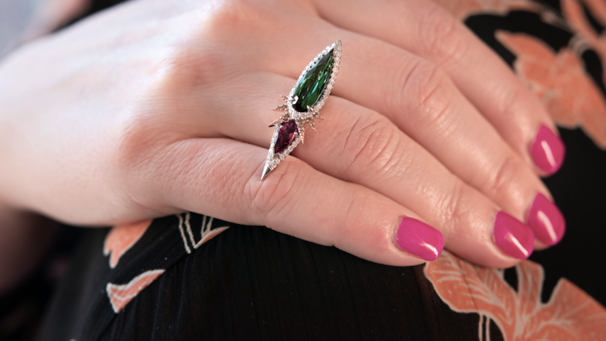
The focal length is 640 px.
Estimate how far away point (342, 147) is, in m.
0.16
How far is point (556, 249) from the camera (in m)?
0.18
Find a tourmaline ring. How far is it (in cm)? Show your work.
Location: (303, 105)
Endpoints: (261, 179), (338, 41)
Span in pixels = √((338 - 261)² + (179 - 41)²) = 158 px
Actual span ≈ 4.0 cm
Depth = focal length · actual span / span in pixels = 640 · 4.0 / 158 = 16.2 cm
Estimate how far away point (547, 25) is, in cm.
20.5
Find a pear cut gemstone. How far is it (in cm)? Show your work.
Location: (312, 83)
Endpoints: (296, 110), (334, 49)
Span in pixels = √((334 - 296)² + (110 - 49)²) = 72 px
Actual span ≈ 1.8 cm
Depth = focal length · actual span / span in pixels = 640 · 1.8 / 72 = 16.0 cm
